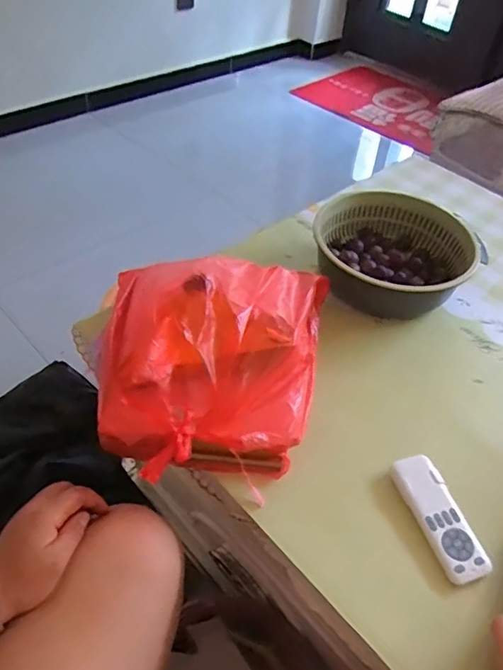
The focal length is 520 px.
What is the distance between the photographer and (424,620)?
0.479 metres

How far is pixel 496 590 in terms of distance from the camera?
0.474 metres

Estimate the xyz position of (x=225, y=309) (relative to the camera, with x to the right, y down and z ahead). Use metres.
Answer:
(-0.028, -0.028, 0.571)

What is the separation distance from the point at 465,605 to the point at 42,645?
0.371 m

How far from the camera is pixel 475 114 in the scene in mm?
1429

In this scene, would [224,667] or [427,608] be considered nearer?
[427,608]

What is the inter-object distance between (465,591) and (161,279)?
439 millimetres

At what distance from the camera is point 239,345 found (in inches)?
21.83

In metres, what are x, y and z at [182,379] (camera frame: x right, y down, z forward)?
(-0.070, 0.046, 0.530)

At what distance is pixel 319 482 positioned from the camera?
55.5 cm

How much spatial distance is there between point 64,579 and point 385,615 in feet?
0.971

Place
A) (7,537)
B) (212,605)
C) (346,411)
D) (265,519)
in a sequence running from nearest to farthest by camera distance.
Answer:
(7,537) → (265,519) → (346,411) → (212,605)

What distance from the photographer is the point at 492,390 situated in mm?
662

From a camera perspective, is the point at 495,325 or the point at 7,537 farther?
the point at 495,325

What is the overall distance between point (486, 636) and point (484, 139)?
4.277 feet

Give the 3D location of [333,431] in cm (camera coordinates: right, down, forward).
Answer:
(9.3, 11.0, 59.2)

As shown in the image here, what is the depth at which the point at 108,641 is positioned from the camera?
1.467 ft

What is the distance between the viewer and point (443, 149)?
1.434 metres

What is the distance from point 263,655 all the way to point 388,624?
0.954 ft

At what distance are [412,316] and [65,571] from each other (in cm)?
54.4

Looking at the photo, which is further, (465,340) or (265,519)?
(465,340)

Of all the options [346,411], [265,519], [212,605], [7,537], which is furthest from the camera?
[212,605]

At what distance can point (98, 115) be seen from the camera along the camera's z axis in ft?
7.136
